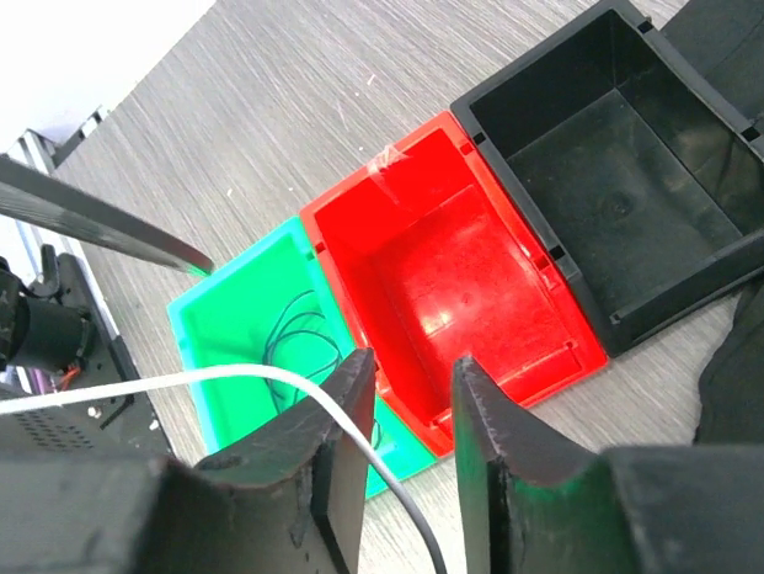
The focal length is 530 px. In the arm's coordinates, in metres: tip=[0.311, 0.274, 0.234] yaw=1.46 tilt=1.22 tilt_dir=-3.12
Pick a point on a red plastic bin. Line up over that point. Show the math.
Red plastic bin: pixel (444, 277)
Where the gripper would land: (531, 430)
Offset right in the image ~ -0.056 m
Offset up in the image ~ 0.111 m
Image right, in the arm's axes = (cos(yaw), sin(yaw)) = (cos(1.46), sin(1.46)) = (0.111, 0.994)
Image up, in the arm's axes = (-sin(yaw), cos(yaw)) = (-0.994, 0.111)
Move = offset right * image right + offset up * image up = -0.056 * (0.111, 0.994) + 0.111 * (-0.994, 0.111) = (-0.117, -0.043) m
Target = tip + move = (0.311, 0.274) + (-0.117, -0.043) = (0.194, 0.231) m
Distance to move = sqrt((-0.117)**2 + (-0.043)**2) = 0.125 m
Lined up before the move (within 0.02 m)? 0.125 >= 0.02, so no
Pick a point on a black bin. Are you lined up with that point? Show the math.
Black bin: pixel (640, 171)
Where the gripper would land: (531, 430)
Offset right in the image ~ 0.086 m
Offset up in the image ~ 0.166 m
Image right, in the arm's axes = (cos(yaw), sin(yaw)) = (cos(1.46), sin(1.46)) = (0.111, 0.994)
Image up, in the arm's axes = (-sin(yaw), cos(yaw)) = (-0.994, 0.111)
Move = offset right * image right + offset up * image up = 0.086 * (0.111, 0.994) + 0.166 * (-0.994, 0.111) = (-0.155, 0.104) m
Target = tip + move = (0.311, 0.274) + (-0.155, 0.104) = (0.156, 0.378) m
Distance to move = sqrt((-0.155)**2 + 0.104**2) = 0.187 m
Lined up (within 0.02 m)? 0.187 >= 0.02, so no
